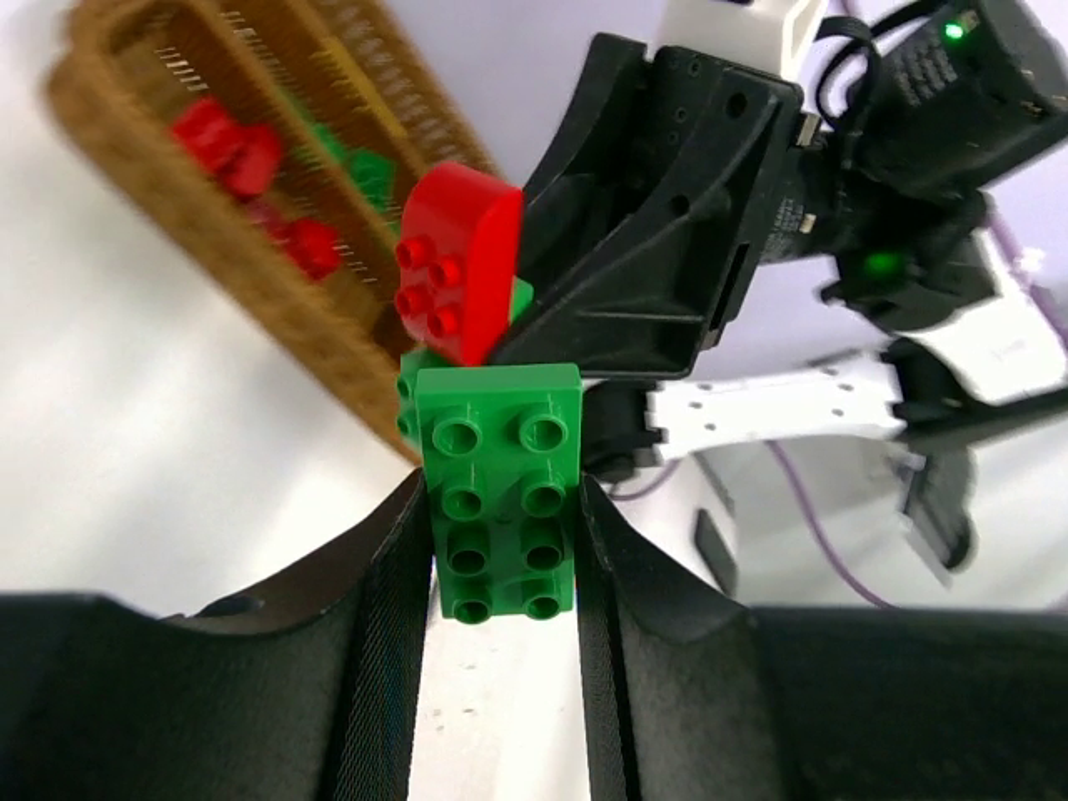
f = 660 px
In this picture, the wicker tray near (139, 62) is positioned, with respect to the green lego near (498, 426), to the left.
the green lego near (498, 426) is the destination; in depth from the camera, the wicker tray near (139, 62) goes closer
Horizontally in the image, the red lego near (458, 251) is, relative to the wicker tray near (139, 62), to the right.
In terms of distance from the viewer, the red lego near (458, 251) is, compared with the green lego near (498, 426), farther.
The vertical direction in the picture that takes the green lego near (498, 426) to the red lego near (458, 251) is up.
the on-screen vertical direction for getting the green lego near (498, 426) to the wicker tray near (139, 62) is up
